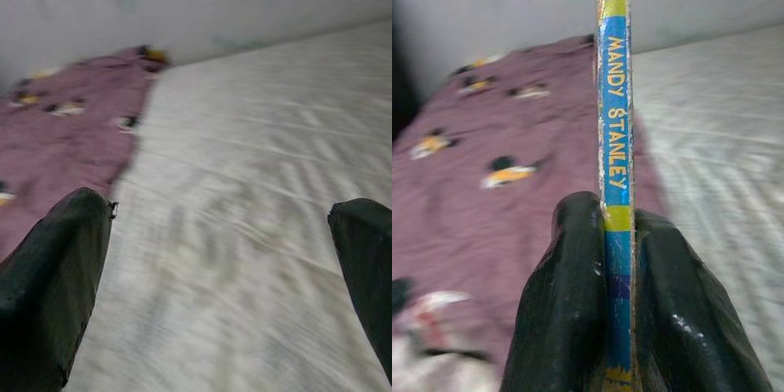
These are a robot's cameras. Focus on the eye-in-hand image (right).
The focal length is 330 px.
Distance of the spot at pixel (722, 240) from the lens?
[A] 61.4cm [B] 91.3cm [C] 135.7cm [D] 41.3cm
[D] 41.3cm
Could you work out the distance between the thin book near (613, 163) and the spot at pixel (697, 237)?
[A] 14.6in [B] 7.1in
[A] 14.6in
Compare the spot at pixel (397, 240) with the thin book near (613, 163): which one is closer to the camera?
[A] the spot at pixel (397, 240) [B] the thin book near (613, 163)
[B] the thin book near (613, 163)
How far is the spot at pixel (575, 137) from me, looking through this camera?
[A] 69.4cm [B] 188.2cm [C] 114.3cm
[A] 69.4cm
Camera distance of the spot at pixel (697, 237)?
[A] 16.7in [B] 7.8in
[A] 16.7in
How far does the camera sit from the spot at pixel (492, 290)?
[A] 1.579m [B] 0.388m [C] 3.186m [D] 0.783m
[B] 0.388m
